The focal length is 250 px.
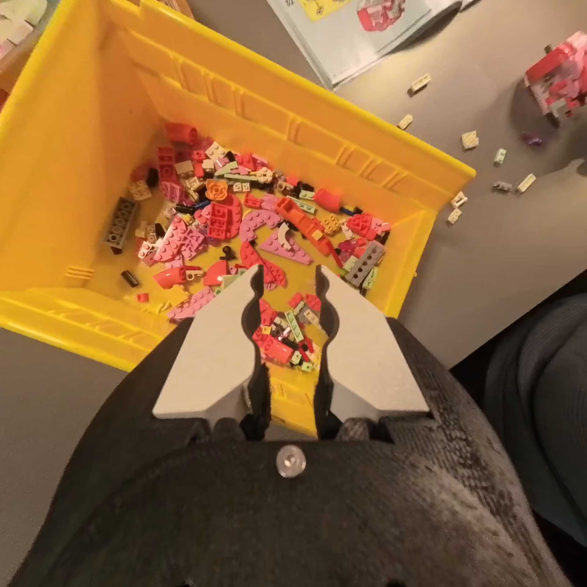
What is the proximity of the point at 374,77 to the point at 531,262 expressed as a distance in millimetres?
284

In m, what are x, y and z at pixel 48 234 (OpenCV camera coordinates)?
(-0.180, -0.043, 0.181)

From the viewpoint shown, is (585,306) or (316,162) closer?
(316,162)

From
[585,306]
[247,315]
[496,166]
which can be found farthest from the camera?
[585,306]

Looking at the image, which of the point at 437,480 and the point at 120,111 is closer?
the point at 437,480

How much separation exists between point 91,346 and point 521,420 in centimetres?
45.7

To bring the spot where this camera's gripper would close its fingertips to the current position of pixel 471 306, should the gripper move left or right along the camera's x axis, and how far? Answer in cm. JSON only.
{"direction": "right", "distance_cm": 20.7}

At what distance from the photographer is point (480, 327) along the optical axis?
28.8cm

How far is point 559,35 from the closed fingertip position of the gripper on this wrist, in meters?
0.471

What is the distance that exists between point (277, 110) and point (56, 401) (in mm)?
321

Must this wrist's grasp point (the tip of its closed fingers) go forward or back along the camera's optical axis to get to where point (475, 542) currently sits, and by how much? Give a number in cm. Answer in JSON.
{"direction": "back", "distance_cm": 11.2}

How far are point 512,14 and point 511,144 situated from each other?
6.18 inches

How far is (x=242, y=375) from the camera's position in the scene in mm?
72

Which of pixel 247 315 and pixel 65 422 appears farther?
pixel 65 422

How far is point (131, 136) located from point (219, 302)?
215 mm

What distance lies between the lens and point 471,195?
0.288m

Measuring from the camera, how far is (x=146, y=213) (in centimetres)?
24.0

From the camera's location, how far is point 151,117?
0.755 feet

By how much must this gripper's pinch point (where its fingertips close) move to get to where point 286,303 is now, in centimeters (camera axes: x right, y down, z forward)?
(-0.8, 2.6, 10.5)

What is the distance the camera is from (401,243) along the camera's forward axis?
0.237m

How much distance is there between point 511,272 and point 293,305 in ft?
0.873

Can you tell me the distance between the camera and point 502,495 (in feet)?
0.160

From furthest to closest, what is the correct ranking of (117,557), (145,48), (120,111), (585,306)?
(585,306), (120,111), (145,48), (117,557)

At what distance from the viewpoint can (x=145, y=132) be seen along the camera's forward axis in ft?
0.756

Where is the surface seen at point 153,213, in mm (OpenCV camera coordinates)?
(-137, -78, 241)

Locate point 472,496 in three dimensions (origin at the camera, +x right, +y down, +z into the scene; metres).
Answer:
(0.035, 0.040, 0.048)

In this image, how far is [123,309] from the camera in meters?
0.218
